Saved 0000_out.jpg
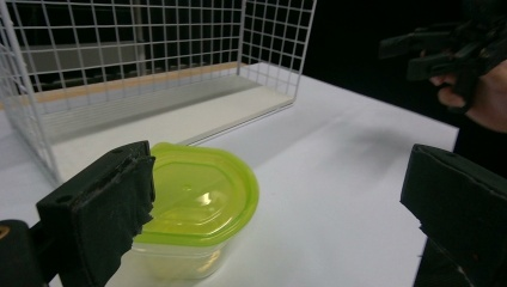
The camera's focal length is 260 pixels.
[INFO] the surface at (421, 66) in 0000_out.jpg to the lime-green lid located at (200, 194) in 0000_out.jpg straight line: 27 cm
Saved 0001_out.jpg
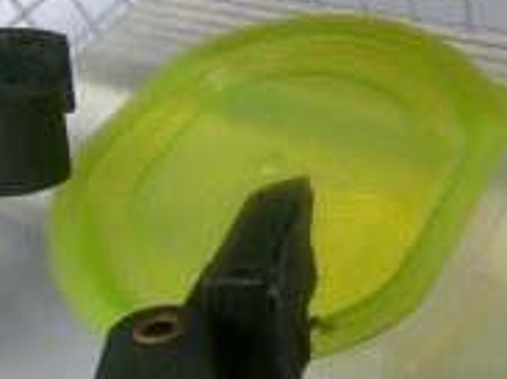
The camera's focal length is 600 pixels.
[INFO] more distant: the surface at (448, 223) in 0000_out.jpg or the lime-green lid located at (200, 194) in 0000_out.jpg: The lime-green lid located at (200, 194) in 0000_out.jpg
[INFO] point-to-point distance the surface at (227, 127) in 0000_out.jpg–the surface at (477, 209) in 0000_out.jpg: 33 cm
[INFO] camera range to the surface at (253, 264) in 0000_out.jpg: 21 cm
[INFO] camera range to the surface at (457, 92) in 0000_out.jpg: 34 cm
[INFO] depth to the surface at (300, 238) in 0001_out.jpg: 9 cm
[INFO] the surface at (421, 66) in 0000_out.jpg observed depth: 29 cm
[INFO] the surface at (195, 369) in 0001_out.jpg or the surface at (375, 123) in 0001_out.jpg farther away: The surface at (375, 123) in 0001_out.jpg
